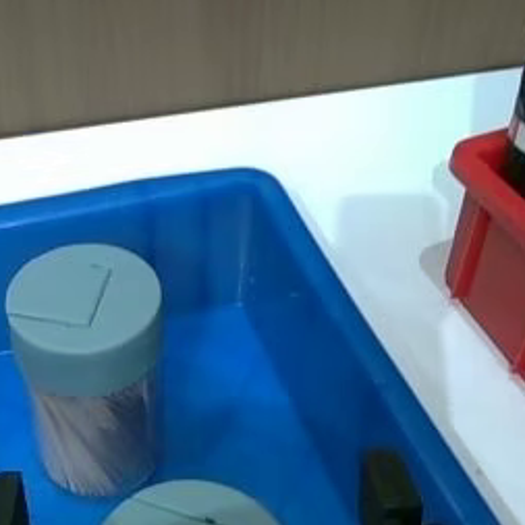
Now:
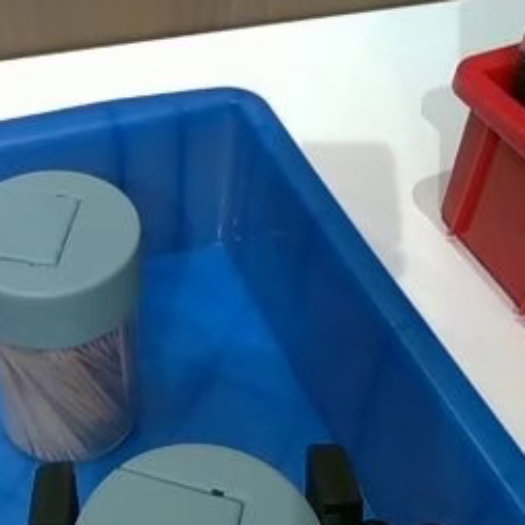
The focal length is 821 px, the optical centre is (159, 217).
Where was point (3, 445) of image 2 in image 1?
[42, 478]
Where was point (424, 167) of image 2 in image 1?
[430, 235]
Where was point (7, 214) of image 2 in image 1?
[49, 282]
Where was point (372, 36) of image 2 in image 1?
[391, 108]
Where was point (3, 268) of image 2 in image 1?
[45, 329]
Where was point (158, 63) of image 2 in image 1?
[191, 133]
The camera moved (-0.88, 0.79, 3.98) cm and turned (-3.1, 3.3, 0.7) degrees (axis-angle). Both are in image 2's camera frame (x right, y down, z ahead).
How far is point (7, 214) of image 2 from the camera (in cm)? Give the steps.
In image 1: (49, 282)
Lens distortion: small
Without the rotation = (49, 282) rotated by (3.1, -3.3, -0.7) degrees = (1, 239)
Shift in y = 239 - 214 = 25 px
Pixels from centre = 239 - 217 = 22 px
Depth = (focal length * move down - pixels from centre * move ahead) / shift = (821 * 0.79 - 22 * 3.98) / 25 = (648.59 - 87.56) / 25 = 561.03 / 25 = 22.4 cm
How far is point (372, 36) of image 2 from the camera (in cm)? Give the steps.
In image 1: (391, 108)
Lens distortion: small
Without the rotation = (391, 108) rotated by (3.1, -3.3, -0.7) degrees = (341, 62)
Shift in x = 341 - 372 = -31 px
Pixels from centre = 341 - 159 = 182 px
Depth = (focal length * move right - pixels from centre * move ahead) / shift = (821 * (-0.88) - 182 * 3.98) / (-31) = (-722.48 - 724.36) / (-31) = -1446.84 / (-31) = 46.7 cm
